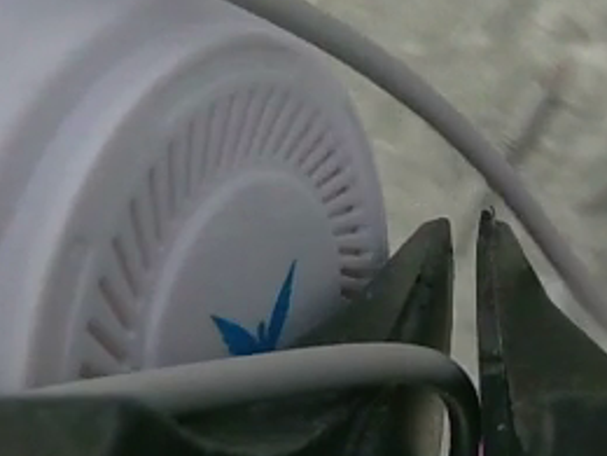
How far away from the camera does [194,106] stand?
0.099 m

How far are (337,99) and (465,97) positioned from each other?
23.6 centimetres

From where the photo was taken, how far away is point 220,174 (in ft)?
0.344

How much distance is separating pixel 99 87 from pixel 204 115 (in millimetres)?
13

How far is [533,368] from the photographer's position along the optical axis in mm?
86

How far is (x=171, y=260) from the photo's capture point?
0.329ft

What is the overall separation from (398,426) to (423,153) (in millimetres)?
275

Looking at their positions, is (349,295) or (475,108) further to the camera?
(475,108)

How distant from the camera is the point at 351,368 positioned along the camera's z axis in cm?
8.9

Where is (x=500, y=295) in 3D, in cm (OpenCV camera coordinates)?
(2.3, 0.8, 10.7)

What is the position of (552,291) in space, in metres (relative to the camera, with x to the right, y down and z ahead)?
(0.082, 0.021, 0.300)

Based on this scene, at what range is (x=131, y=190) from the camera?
0.305ft

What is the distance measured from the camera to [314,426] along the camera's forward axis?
7.3 cm

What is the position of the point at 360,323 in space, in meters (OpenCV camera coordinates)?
(0.006, 0.010, 0.102)

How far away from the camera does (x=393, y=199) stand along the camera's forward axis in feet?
1.213

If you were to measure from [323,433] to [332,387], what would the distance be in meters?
0.016

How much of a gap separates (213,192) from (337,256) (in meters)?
0.026

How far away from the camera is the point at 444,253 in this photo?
13.4cm

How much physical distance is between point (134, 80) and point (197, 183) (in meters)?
0.014
